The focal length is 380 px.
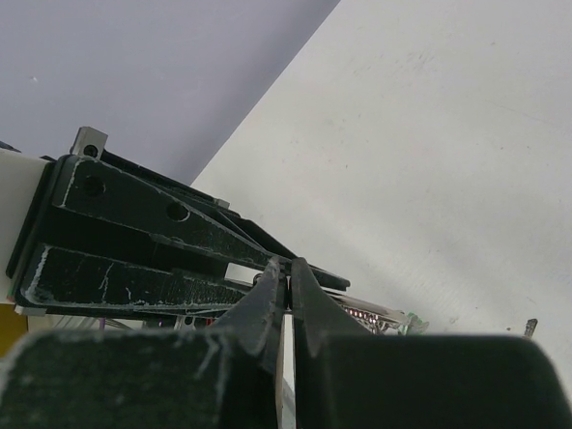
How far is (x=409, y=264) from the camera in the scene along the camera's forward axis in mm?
454

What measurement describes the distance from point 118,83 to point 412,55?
1.645 ft

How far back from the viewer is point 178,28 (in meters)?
0.674

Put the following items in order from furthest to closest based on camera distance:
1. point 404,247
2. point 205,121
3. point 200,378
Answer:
point 205,121, point 404,247, point 200,378

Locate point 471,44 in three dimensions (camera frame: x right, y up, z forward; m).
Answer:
(0.262, 0.240, 0.526)

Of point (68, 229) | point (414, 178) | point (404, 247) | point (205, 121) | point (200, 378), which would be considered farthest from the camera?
point (205, 121)

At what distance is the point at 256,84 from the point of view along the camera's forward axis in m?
0.808

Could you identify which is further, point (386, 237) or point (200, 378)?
point (386, 237)

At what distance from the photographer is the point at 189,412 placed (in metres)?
0.030

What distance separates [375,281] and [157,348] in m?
0.460

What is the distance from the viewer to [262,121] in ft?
2.404

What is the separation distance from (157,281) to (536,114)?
18.56 inches

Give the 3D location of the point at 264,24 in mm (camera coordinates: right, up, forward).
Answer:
(-43, 376, 748)

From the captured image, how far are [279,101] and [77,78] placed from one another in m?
0.349

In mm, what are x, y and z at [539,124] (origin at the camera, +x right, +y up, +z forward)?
(295, 105, 429)

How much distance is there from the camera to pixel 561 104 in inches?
16.68

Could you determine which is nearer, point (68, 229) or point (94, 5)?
point (68, 229)

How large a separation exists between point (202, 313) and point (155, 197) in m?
0.061

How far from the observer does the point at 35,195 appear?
0.500ft

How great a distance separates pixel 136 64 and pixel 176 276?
630 mm

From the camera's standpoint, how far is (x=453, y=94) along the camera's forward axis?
0.511 metres

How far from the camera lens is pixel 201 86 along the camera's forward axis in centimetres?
75.0

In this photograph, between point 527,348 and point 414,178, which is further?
point 414,178
